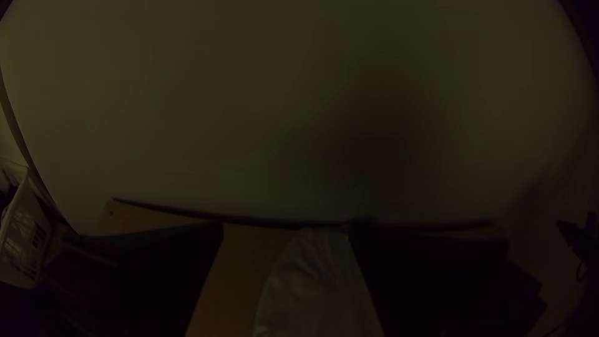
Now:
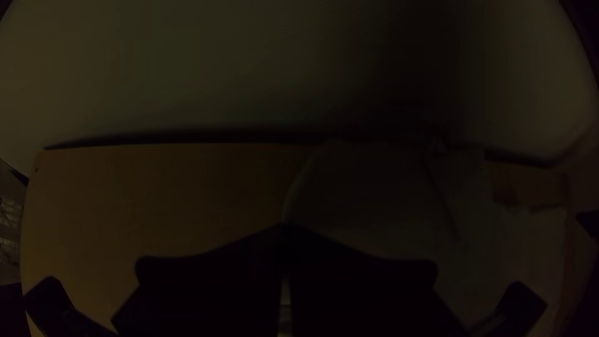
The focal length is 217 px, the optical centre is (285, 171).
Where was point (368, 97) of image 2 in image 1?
[314, 211]
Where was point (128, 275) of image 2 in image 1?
[212, 276]
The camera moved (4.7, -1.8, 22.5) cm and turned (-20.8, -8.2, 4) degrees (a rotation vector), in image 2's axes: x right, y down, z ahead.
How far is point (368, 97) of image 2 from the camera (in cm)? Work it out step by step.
Same point in image 1: (314, 211)
Lens distortion: too large to triangulate
Estimated depth ≈ 13.2 cm
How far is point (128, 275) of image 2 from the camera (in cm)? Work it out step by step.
Same point in image 1: (212, 276)
Lens distortion: too large to triangulate
Estimated depth ≈ 10.1 cm
